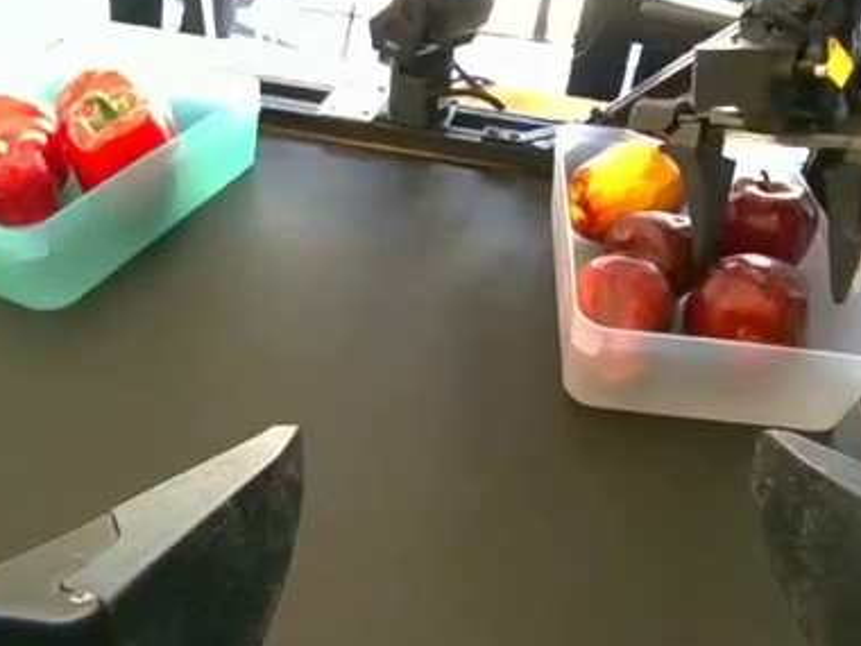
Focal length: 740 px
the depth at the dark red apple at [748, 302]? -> The depth is 43.4 centimeters.
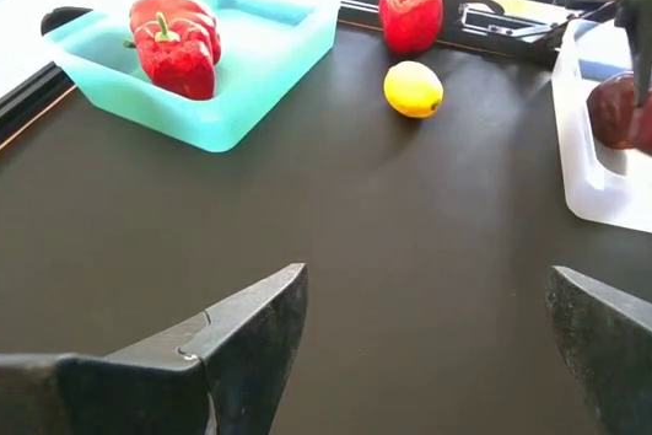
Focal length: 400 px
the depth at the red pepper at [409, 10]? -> The depth is 45.4 centimeters.
